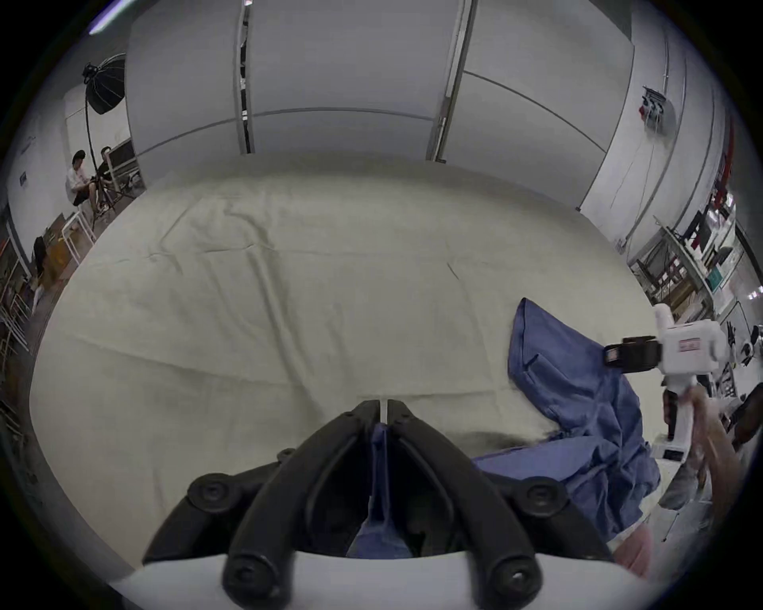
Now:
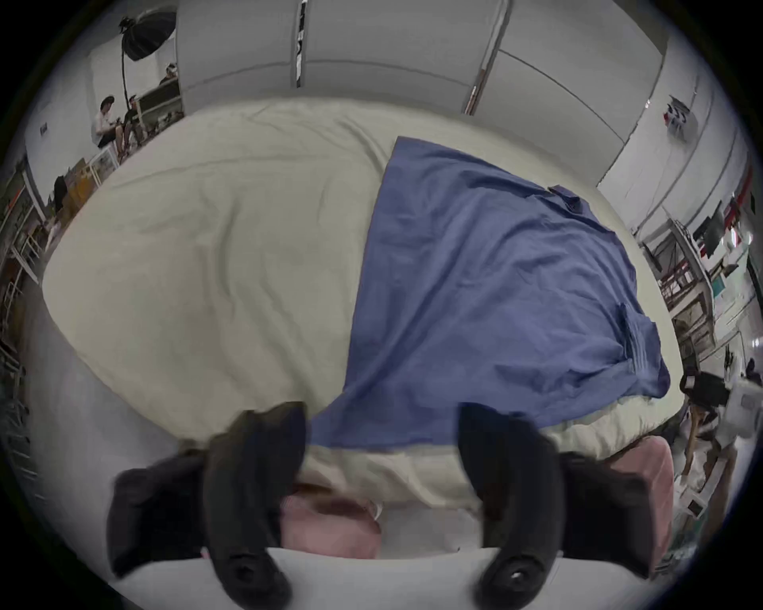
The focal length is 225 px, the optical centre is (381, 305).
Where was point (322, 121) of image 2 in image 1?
[229, 251]
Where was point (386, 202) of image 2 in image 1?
hidden
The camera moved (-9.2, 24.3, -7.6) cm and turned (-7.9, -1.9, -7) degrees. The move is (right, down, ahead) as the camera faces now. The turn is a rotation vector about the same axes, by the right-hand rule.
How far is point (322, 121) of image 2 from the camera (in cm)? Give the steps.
Match in image 1: (229, 251)
Lens distortion: too large to triangulate
Depth ≈ 37.1 cm
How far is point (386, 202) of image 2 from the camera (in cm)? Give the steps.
Match in image 1: hidden, so can't triangulate
Depth ≈ 25.3 cm
